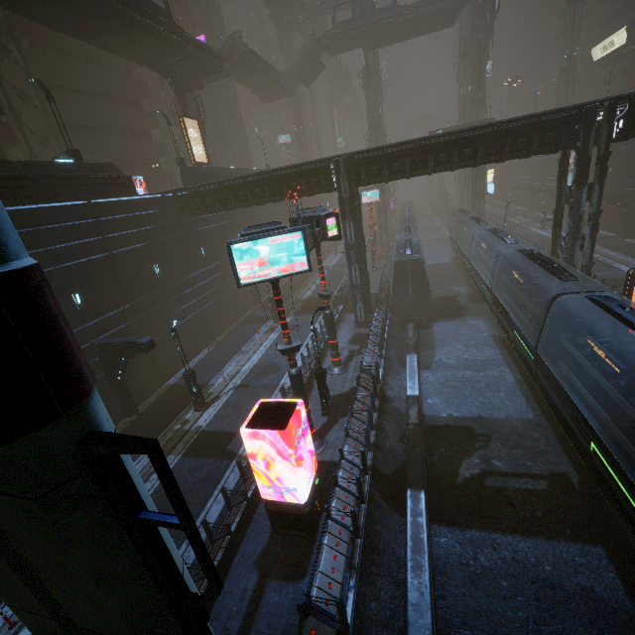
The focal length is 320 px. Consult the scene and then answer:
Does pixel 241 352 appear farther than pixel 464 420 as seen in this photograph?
Yes

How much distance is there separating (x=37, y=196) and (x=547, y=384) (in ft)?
81.6

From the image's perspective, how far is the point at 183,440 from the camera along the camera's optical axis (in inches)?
631

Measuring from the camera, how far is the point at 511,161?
71.6m

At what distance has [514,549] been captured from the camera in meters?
10.1

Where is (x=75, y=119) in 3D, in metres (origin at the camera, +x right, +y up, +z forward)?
(-21.37, 17.50, 28.08)

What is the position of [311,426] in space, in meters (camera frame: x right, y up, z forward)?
(-0.28, -4.67, 13.64)

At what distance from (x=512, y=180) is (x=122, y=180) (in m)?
78.9

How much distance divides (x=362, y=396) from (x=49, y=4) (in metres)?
29.1

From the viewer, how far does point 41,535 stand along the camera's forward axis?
2.61 metres

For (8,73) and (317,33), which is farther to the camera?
(317,33)

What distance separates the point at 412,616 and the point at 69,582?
30.0 feet

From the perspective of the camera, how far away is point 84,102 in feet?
94.0

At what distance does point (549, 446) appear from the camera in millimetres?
13320

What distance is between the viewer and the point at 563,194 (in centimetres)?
1959

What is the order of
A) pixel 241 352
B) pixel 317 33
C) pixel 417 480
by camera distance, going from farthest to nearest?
pixel 317 33, pixel 241 352, pixel 417 480

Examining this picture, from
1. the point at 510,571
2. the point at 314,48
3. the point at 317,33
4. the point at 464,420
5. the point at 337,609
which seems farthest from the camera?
the point at 317,33

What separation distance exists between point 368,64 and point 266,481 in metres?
59.5

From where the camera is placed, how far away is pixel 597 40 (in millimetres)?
57094

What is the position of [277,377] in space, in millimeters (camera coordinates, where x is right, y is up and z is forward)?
(-2533, -3784, 20016)

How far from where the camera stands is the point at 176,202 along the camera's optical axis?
23766 mm

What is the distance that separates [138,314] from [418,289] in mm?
19254
